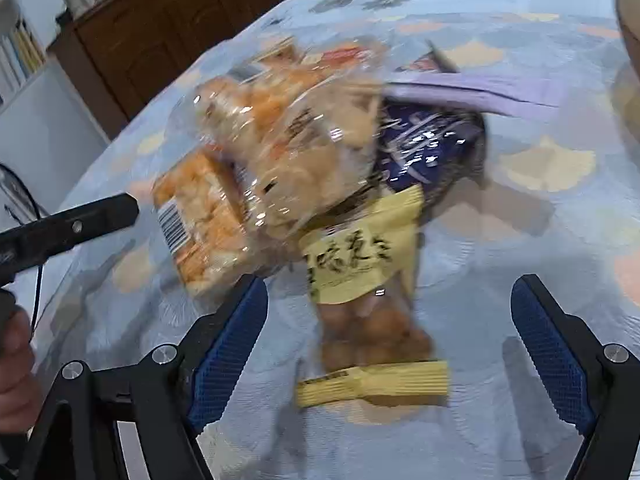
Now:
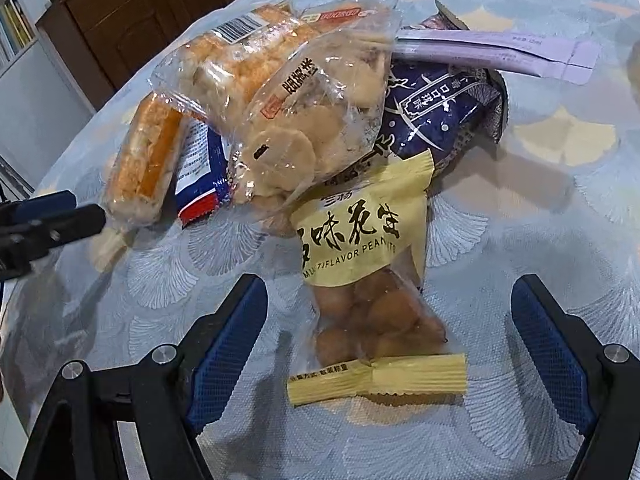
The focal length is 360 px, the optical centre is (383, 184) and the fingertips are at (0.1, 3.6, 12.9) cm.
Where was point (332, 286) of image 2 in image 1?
[333, 304]
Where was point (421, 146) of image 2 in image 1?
[411, 181]
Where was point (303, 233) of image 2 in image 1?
[309, 258]
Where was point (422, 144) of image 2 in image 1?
[411, 178]
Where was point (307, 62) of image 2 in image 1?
[307, 110]
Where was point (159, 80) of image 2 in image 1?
[176, 118]
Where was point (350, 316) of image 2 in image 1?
[349, 329]
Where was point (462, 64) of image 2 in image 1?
[447, 106]
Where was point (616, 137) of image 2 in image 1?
[595, 162]
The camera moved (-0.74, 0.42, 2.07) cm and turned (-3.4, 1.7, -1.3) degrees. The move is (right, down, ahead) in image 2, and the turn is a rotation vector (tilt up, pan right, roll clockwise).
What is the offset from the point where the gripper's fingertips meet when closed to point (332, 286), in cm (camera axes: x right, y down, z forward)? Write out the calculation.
Match in image 1: (333, 304)
Lens distortion: small
Without the rotation = (333, 304) rotated by (3.4, -1.7, 1.3) degrees = (321, 280)
Shift in x = 321 - 332 = -11 px
Pixels from centre = 321 - 383 = -62 px
Depth = (focal length × move right - pixels from centre × move ahead) / shift = (360 × (-0.74) - (-62) × 2.07) / (-11) = (-266.4 - (-128.34)) / (-11) = -138.06 / (-11) = 12.6 cm
Right of the camera ≈ -1.9 cm
Down from the camera ≈ 3.7 cm
Offset = (right, down, depth) - fingertips = (-1.9, 3.7, 12.6) - (0.1, 3.6, 12.9) = (-2.0, 0.1, -0.3) cm
If I closed now, would that point be between the fingertips? yes
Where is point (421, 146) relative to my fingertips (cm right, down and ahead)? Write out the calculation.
Match in image 1: (411, 181)
Lens distortion: small
Without the rotation = (411, 181) rotated by (3.4, -1.7, 1.3) degrees = (401, 160)
Shift in x = 401 - 421 = -20 px
Pixels from centre = 401 - 383 = 18 px
Depth = (focal length × move right - pixels from centre × move ahead) / shift = (360 × (-0.74) - 18 × 2.07) / (-20) = (-266.4 - 37.26) / (-20) = -303.66 / (-20) = 15.2 cm
Right of the camera = (x - centre x) × depth / focal length = (421 - 383) × 15.2 / 360 = 1.6 cm
Down from the camera = (y - centre y) × depth / focal length = (146 - 184) × 15.2 / 360 = -1.6 cm
Offset = (right, down, depth) - fingertips = (1.6, -1.6, 15.2) - (0.1, 3.6, 12.9) = (1.5, -5.2, 2.3) cm
If I closed now, would that point be between the fingertips? no
